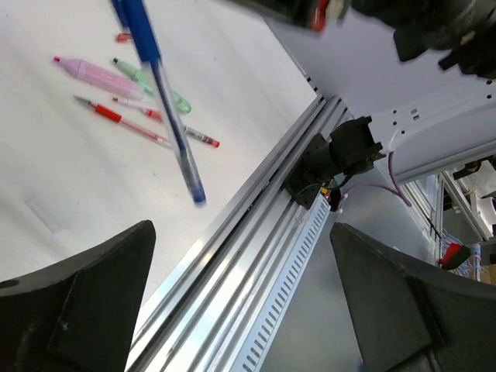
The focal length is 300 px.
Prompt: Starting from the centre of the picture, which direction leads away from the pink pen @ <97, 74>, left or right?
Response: right

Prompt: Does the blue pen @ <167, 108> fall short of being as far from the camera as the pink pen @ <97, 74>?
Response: yes

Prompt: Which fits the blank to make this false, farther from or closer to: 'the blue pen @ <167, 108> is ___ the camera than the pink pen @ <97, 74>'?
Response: farther from

